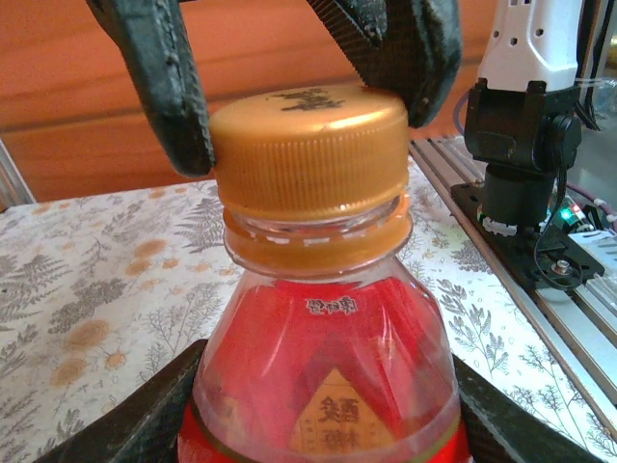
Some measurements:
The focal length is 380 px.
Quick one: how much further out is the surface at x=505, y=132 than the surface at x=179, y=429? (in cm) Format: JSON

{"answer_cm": 25.5}

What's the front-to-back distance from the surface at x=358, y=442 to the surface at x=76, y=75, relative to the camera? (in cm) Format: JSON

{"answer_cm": 55.2}

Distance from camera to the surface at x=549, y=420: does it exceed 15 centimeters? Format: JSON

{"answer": true}

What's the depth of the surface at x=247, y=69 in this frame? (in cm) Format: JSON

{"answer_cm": 60.8}

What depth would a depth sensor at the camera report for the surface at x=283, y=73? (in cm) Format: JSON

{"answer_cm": 61.2}

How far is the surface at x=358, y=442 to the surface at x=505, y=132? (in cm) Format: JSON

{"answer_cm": 33.2}

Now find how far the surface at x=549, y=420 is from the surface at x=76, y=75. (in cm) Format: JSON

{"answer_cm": 75.2}

